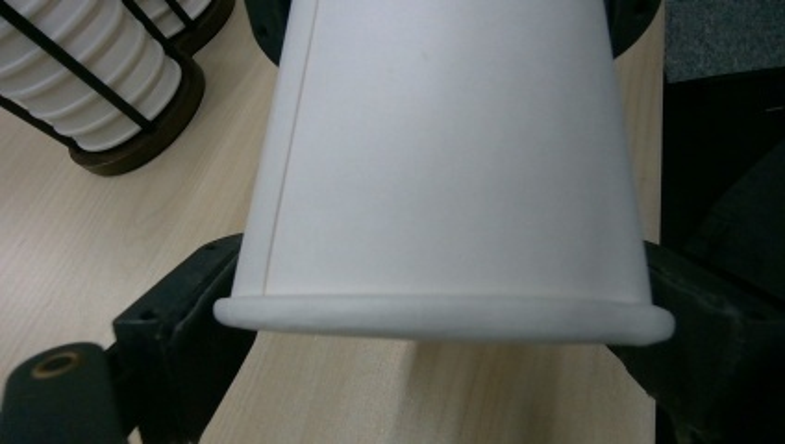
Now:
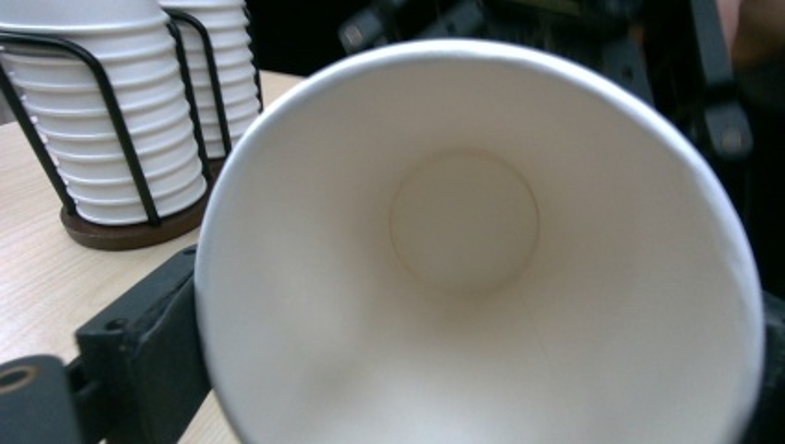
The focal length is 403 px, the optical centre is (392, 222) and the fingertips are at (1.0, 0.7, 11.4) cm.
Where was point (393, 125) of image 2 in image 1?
out of view
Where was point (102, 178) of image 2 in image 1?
[70, 103]
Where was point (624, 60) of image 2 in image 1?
out of view
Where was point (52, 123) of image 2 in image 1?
out of view
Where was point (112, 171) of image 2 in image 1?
[71, 91]
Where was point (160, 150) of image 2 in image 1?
[102, 47]
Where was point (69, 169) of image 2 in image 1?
[37, 107]
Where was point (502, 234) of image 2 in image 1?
out of view
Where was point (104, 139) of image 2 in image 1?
[36, 59]
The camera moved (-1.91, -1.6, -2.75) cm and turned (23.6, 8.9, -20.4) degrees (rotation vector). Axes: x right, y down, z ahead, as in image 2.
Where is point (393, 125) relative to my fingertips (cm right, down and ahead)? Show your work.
Match in image 1: out of view, so can't triangulate
Estimated depth ≈ 7.7 cm
Right of the camera = (x - centre x) * depth / focal length = (393 - 392) * 7.7 / 403 = 0.0 cm
Down from the camera = (y - centre y) * depth / focal length = (125 - 222) * 7.7 / 403 = -1.9 cm
Offset = (right, down, depth) - fingertips = (0.0, -1.9, 7.7) - (1.0, 0.7, 11.4) = (-1.0, -2.6, -3.7) cm
Between the fingers? no
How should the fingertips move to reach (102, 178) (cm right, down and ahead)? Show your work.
Match in image 1: (70, 103)
Lens distortion: small
Corrected for the turn = (70, 103) rotated by (-23.6, -8.9, 20.4) degrees = (31, 146)
Parallax in x = 31 - 102 = -71 px
Pixels from centre = 31 - 392 = -361 px
Depth = (focal length * move right - pixels from centre * move ahead) / parallax = (403 * (-1.91) - (-361) * (-2.75)) / (-71) = (-769.73 - 992.75) / (-71) = -1762.48 / (-71) = 24.8 cm
Right of the camera ≈ -18.0 cm
Down from the camera ≈ -2.7 cm
Offset = (right, down, depth) - fingertips = (-18.0, -2.7, 24.8) - (1.0, 0.7, 11.4) = (-19.0, -3.4, 13.4) cm
Between the fingers? no
